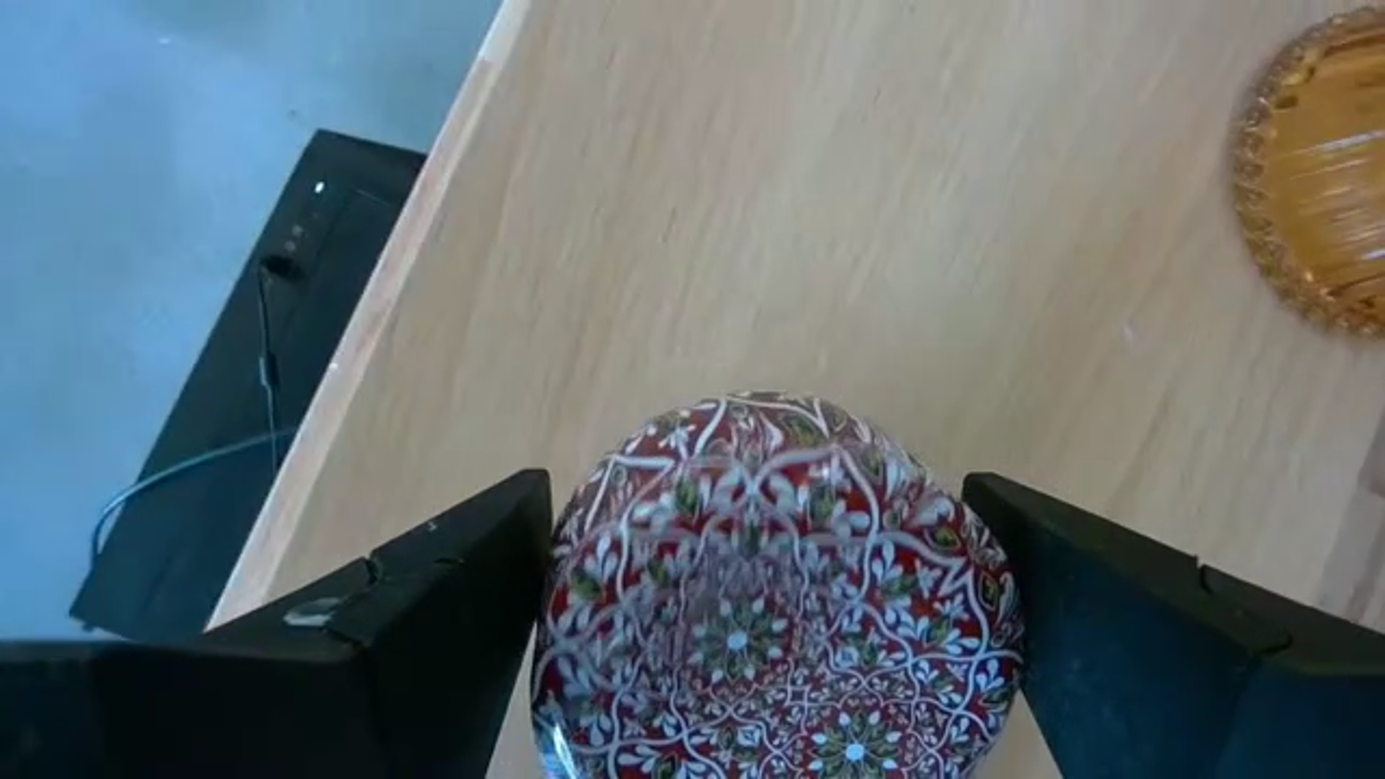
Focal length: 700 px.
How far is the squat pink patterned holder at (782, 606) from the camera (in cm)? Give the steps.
Physical span: about 5.6 cm
Edges: (546, 585), (1016, 585)
Span in the image = 1016 - 546 = 470 px
Distance from the camera = focal length * physical span / span in the image = 700 * 5.6 / 470 = 8.3 cm
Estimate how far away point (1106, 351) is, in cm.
13.6
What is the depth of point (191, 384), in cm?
57.2
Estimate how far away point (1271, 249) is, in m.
0.14
